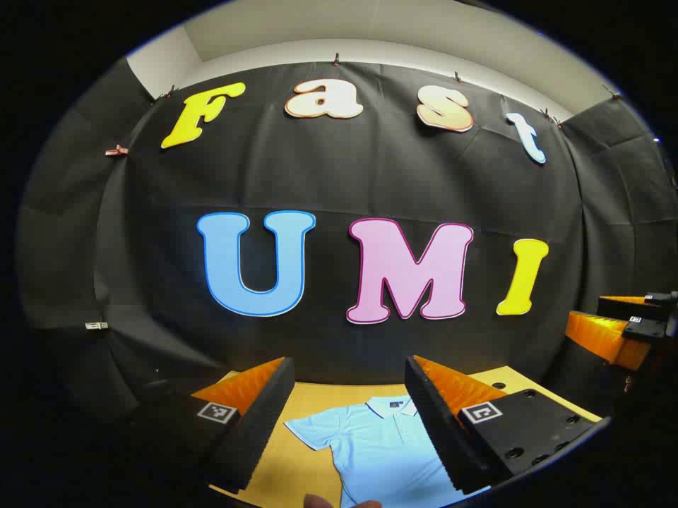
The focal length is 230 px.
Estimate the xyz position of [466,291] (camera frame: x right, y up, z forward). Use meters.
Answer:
(0.380, -0.127, 0.589)

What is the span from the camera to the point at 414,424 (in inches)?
16.10

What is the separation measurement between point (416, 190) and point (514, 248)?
404mm

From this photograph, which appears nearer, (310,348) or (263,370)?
(263,370)

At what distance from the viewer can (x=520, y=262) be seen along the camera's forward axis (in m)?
0.582

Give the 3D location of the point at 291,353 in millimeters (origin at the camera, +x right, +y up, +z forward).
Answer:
(-149, -342, 617)

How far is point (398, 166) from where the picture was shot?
592 mm

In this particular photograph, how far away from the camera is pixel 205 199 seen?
1.847 ft

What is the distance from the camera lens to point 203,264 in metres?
0.573

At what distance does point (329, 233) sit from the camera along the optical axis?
589mm

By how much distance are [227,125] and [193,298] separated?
631 millimetres

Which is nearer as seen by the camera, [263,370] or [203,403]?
[203,403]

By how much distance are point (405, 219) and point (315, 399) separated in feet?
2.232

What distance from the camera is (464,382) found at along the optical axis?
0.298 ft

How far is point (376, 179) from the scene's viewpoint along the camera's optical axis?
59.1cm

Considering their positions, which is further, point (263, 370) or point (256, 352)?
point (256, 352)

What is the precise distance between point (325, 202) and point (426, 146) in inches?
14.60
